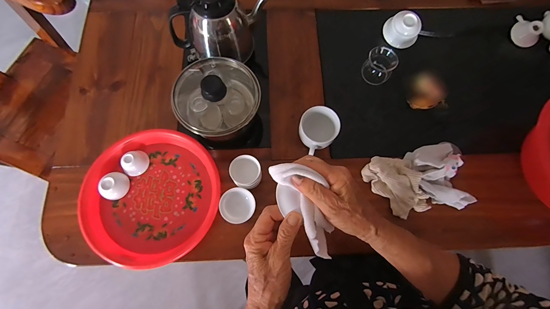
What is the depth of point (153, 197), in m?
0.474
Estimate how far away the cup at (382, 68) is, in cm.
56.5
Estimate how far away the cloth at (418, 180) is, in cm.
49.7
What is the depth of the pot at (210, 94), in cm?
50.0
